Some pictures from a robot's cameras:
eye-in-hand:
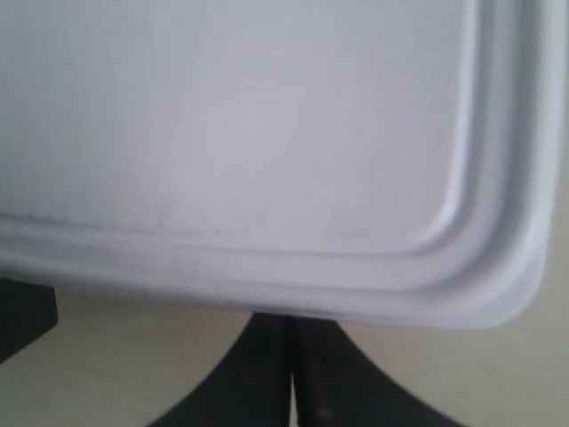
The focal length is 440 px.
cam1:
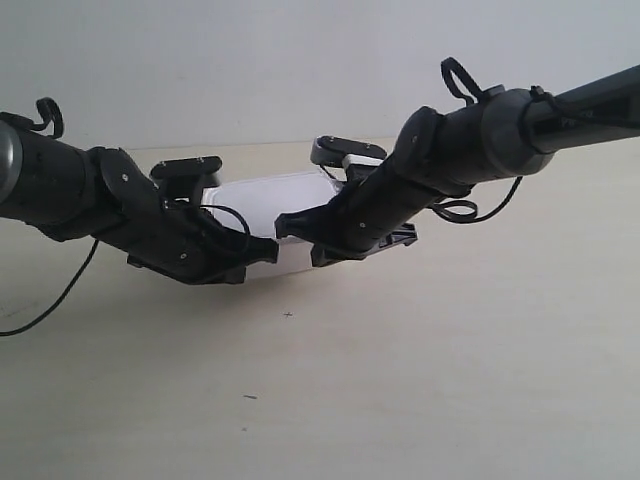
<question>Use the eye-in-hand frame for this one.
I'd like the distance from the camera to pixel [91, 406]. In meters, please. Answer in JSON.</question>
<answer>{"result_m": 0.19}</answer>
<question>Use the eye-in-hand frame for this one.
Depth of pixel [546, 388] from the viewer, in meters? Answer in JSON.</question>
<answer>{"result_m": 0.13}</answer>
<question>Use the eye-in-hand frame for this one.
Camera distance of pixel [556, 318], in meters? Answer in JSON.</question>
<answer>{"result_m": 0.13}</answer>
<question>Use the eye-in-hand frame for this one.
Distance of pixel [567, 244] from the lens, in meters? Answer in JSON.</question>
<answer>{"result_m": 0.13}</answer>
